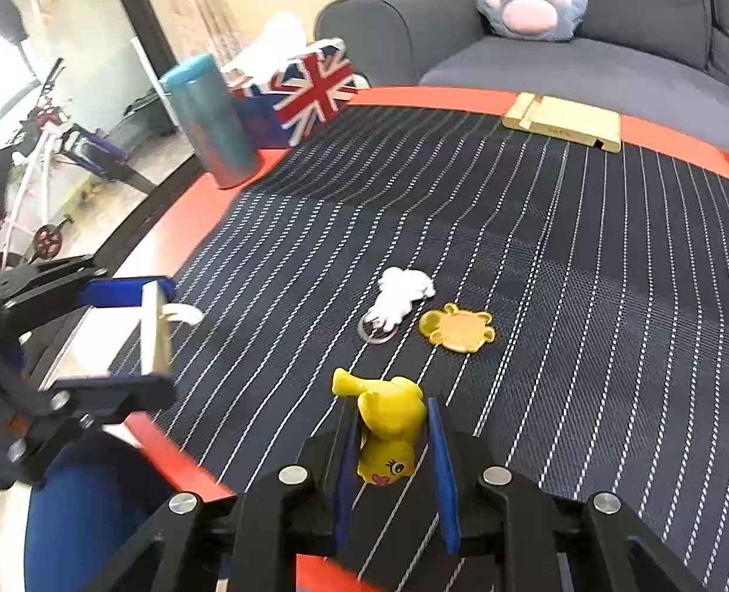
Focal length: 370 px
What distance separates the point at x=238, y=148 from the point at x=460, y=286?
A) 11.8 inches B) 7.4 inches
A
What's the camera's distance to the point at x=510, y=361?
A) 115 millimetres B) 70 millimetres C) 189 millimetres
C
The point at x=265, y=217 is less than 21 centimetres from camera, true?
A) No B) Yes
A
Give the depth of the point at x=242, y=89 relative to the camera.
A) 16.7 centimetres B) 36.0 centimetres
B
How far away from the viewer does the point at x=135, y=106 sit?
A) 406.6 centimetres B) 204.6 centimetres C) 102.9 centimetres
B
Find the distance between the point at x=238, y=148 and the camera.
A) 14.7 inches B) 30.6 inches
A
